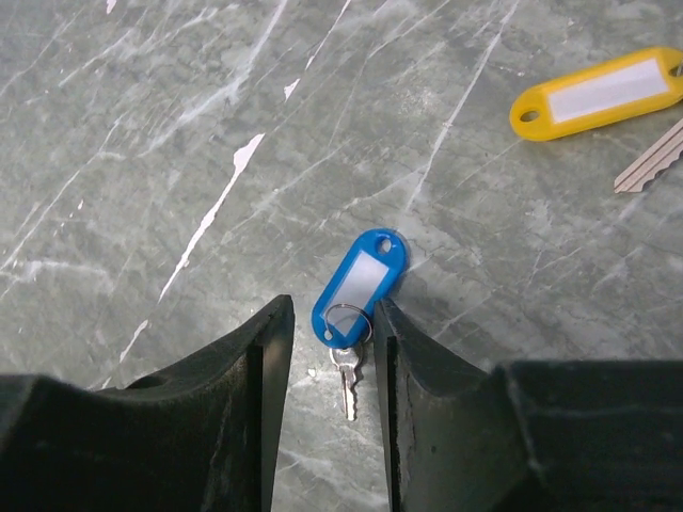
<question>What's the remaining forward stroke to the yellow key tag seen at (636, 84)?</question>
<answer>roughly 3.1 cm</answer>
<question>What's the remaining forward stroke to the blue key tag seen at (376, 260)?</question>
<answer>roughly 1.2 cm</answer>
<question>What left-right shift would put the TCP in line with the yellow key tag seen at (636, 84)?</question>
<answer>8.5 cm right</answer>
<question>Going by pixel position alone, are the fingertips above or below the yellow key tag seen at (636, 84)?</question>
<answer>below</answer>
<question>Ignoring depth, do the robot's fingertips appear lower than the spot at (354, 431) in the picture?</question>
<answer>no</answer>
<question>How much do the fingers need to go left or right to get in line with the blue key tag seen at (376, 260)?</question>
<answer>1.3 cm right</answer>
